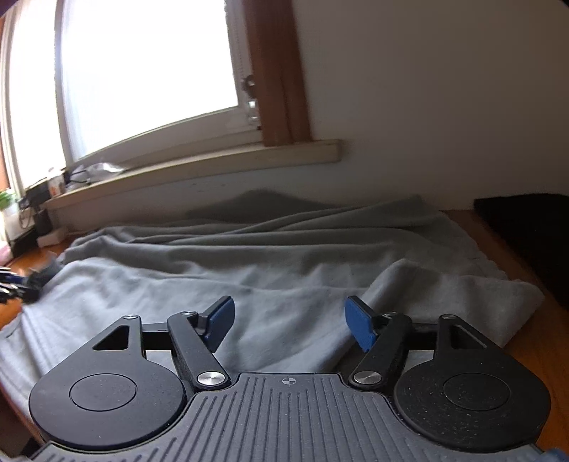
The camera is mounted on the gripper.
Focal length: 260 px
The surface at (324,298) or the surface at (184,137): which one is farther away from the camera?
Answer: the surface at (184,137)
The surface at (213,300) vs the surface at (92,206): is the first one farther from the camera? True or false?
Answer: false
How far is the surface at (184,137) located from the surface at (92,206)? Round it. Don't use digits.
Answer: eleven inches
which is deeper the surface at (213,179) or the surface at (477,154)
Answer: the surface at (213,179)
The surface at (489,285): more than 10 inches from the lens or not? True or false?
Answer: false
